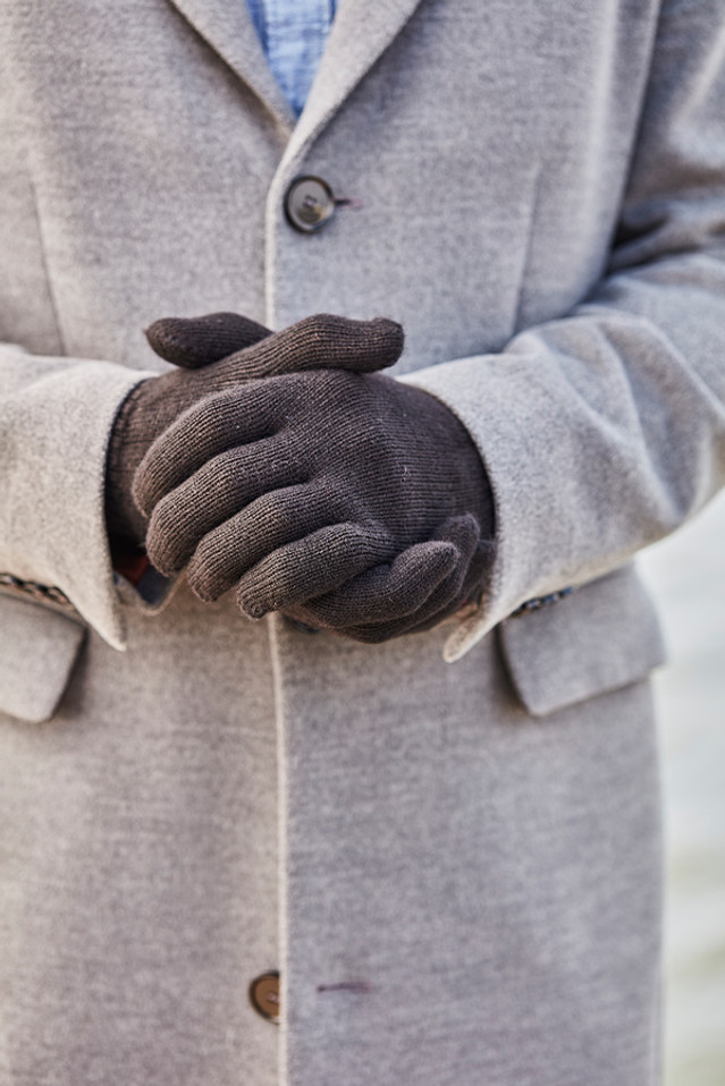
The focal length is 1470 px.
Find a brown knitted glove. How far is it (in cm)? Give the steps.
Location: (321, 500)
Edge pixels: (137, 473), (491, 527)
Size in the image = sqrt((491 - 137)^2 + (527 - 473)^2) = 358 px
Physical size ≈ 14.6 cm
Distance from the camera = focal length * physical size / size in the image = 1470 * 14.6 / 358 = 59.9 cm
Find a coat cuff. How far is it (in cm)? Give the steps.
Location: (513, 486)
Edge pixels: (492, 355), (527, 604)
Size in the image = sqrt((527 - 492)^2 + (604 - 355)^2) = 251 px
Physical size ≈ 11.9 cm
Distance from the camera = focal length * physical size / size in the image = 1470 * 11.9 / 251 = 69.7 cm
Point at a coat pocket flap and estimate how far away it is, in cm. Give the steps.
Location: (583, 643)
Edge pixels: (512, 679), (654, 608)
Size in the image = sqrt((654 - 512)^2 + (679 - 608)^2) = 159 px
Physical size ≈ 8.5 cm
Distance from the camera = focal length * physical size / size in the image = 1470 * 8.5 / 159 = 78.6 cm
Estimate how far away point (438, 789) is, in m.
0.753
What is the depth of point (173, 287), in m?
0.731
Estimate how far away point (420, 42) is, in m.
0.726
